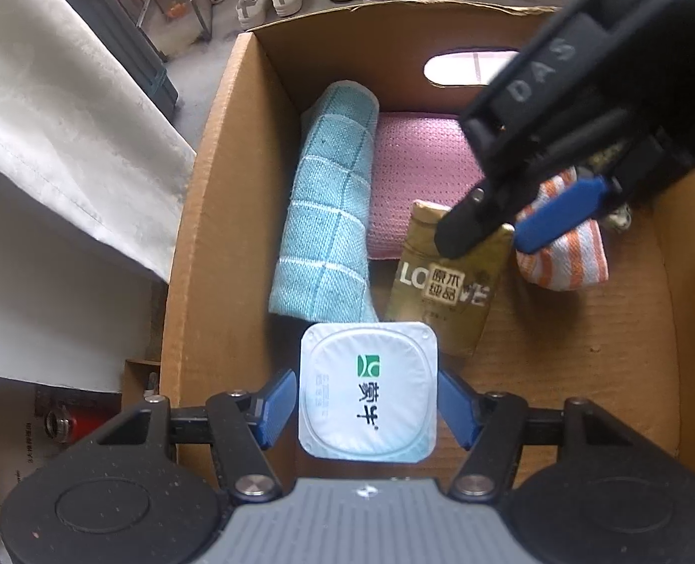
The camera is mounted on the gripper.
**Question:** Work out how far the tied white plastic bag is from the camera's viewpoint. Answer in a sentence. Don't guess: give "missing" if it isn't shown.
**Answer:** missing

**Question:** What's the depth to the cardboard box at (211, 228)? Answer in a sentence. Don't guess: give "missing" if it isn't shown.
**Answer:** That's 5.9 inches.

**Question:** what is distance of point (163, 426) to the camera
Answer in a sentence.
**Answer:** I'd estimate 3.2 inches.

**Question:** Where in the image can you see the white yogurt cup? Don't guess: give "missing" if it isn't shown.
**Answer:** (367, 378)

**Question:** Distance of the pack at (447, 289) from the lens? Tell me briefly. Don't guess: give "missing" if it isn't shown.
**Answer:** Depth: 7.0 inches.

**Question:** What's the extra depth of the pink cloth at (417, 163) beyond point (210, 205)? Tell me briefly. Don't guess: give "missing" if it isn't shown.
**Answer:** Just about 2.8 inches.

**Question:** Is point (314, 378) at less than 3.3 inches from the camera? Reply YES or NO.
**Answer:** NO.

